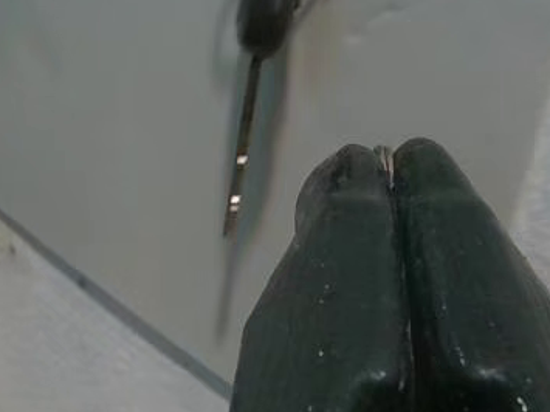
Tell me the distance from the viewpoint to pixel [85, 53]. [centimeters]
23.0 centimeters from the camera.
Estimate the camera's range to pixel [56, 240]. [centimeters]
28.0 centimeters, roughly.
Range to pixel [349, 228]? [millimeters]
Looks like 72 millimeters.
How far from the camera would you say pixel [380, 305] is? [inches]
About 2.5 inches.
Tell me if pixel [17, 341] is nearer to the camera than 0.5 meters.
Yes
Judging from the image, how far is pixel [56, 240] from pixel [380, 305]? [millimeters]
approx 240 millimeters
